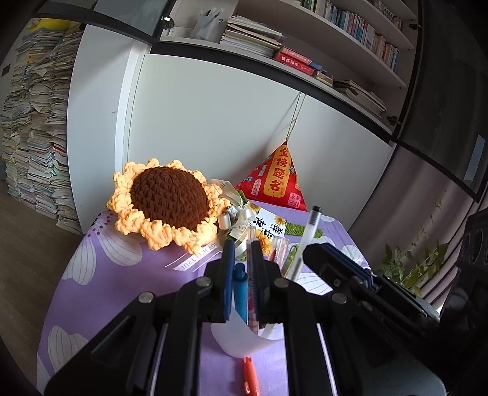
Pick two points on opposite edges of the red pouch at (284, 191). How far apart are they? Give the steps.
Physical span ≈ 17.9 cm
Edge pixels: (260, 164), (301, 210)
Apparent span = √((301 - 260)² + (210 - 164)²) = 62 px
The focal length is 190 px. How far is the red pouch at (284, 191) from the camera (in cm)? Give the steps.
Distance from the camera = focal length × physical span / apparent span = 190 × 17.9 / 62 = 54.9 cm
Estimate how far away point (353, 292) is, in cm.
8.2
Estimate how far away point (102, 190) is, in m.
0.525
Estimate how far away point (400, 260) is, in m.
0.440
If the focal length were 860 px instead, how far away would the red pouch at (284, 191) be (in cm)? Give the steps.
Distance from the camera = focal length × physical span / apparent span = 860 × 17.9 / 62 = 248.3 cm
